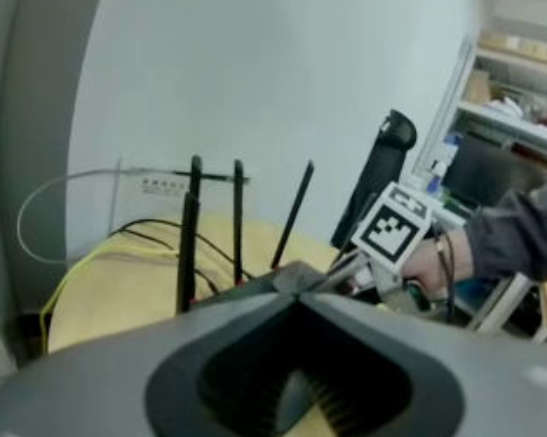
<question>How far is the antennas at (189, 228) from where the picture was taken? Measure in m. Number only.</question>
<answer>0.186</answer>
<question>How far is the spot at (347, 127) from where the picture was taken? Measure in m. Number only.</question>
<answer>0.752</answer>
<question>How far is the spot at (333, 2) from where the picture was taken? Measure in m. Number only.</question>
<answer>0.483</answer>
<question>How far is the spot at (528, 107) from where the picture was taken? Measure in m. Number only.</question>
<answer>1.315</answer>
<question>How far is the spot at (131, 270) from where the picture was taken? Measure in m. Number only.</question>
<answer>0.372</answer>
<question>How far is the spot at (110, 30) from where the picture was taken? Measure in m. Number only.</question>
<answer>0.323</answer>
